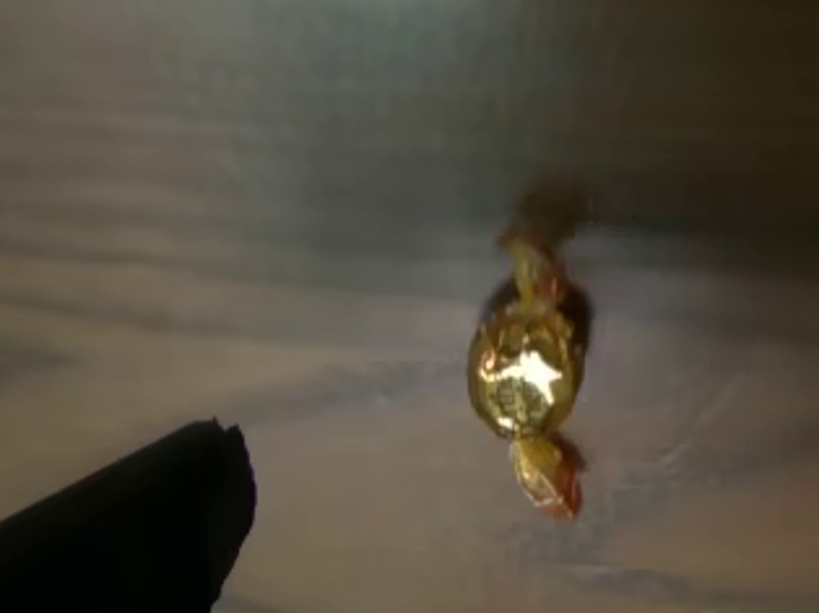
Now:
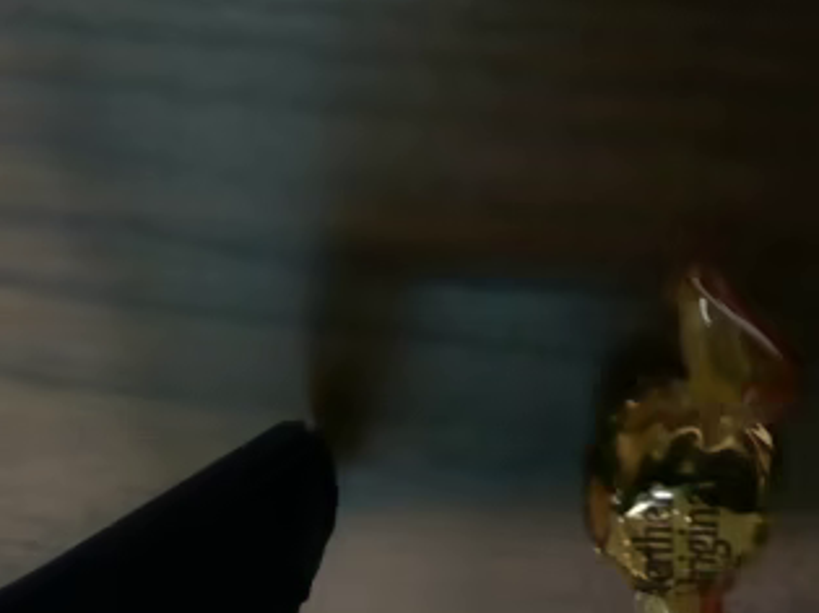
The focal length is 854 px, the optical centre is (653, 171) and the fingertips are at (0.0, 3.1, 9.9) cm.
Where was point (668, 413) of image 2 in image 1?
[510, 321]
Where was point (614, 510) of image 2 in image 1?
[483, 377]
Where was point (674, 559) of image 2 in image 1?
[517, 409]
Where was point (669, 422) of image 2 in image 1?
[509, 326]
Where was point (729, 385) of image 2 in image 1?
[539, 298]
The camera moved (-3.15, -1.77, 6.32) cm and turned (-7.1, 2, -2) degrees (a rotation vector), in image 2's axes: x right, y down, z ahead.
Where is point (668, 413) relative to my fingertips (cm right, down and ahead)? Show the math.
In image 1: (510, 321)
Lens distortion: small
With the camera's turn undone = (510, 321) rotated by (7.1, -2, 2) degrees = (478, 209)
Parallax in y = 209 - 413 = -204 px
Pixels from centre = 209 - 171 = 38 px
Depth = (focal length * move down - pixels from centre * move ahead) / parallax = (854 * (-1.77) - 38 * 6.32) / (-204) = (-1511.58 - 240.16) / (-204) = -1751.74 / (-204) = 8.6 cm
Right of the camera = (x - centre x) * depth / focal length = (668 - 653) * 8.6 / 854 = 0.2 cm
Down from the camera = (y - centre y) * depth / focal length = (413 - 171) * 8.6 / 854 = 2.4 cm
Offset = (right, down, depth) - fingertips = (0.2, 2.4, 8.6) - (0.0, 3.1, 9.9) = (0.2, -0.7, -1.3) cm
Would the fingertips close on that exact spot? maybe
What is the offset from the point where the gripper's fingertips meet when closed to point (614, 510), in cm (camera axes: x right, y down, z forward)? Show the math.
In image 1: (483, 377)
Lens distortion: small
With the camera's turn undone = (483, 377) rotated by (7.1, -2, 2) degrees = (451, 262)
Parallax in y = 262 - 510 = -248 px
Pixels from centre = 262 - 171 = 91 px
Depth = (focal length * move down - pixels from centre * move ahead) / parallax = (854 * (-1.77) - 91 * 6.32) / (-248) = (-1511.58 - 575.12) / (-248) = -2086.7 / (-248) = 8.4 cm
Right of the camera = (x - centre x) * depth / focal length = (614 - 653) * 8.4 / 854 = -0.4 cm
Down from the camera = (y - centre y) * depth / focal length = (510 - 171) * 8.4 / 854 = 3.3 cm
Offset = (right, down, depth) - fingertips = (-0.4, 3.3, 8.4) - (0.0, 3.1, 9.9) = (-0.4, 0.2, -1.5) cm
Would the fingertips close on that exact spot? yes
